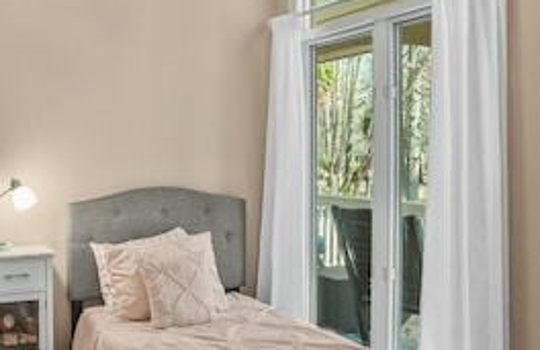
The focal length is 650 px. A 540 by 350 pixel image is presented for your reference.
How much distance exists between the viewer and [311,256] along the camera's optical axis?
3.96m

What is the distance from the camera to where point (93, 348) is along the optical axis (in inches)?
120

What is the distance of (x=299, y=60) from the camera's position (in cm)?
387

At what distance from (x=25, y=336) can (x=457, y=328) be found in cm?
202

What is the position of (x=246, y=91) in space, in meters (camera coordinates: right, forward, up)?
(-0.16, 4.11, 0.53)

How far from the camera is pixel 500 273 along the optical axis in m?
2.67

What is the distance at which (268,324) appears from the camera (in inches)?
123

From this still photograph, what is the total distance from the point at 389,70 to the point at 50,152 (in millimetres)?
1846

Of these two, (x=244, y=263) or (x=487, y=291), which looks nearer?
(x=487, y=291)

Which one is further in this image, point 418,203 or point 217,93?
point 217,93

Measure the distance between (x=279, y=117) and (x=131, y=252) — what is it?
1.28m

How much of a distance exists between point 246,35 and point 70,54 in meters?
1.15

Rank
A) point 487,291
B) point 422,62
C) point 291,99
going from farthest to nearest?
point 291,99 > point 422,62 > point 487,291

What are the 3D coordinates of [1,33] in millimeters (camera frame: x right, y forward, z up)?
(-1454, 3289, 764)

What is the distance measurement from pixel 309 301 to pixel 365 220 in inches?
27.3

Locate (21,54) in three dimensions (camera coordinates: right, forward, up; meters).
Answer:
(-1.36, 3.35, 0.66)

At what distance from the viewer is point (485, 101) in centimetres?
272

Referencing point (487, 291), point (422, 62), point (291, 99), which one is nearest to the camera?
point (487, 291)

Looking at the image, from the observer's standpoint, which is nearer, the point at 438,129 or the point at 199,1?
the point at 438,129

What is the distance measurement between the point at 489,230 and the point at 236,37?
2.03 metres

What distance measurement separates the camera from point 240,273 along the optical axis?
13.1 feet

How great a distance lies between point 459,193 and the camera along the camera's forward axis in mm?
2786

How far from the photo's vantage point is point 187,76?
12.8 feet
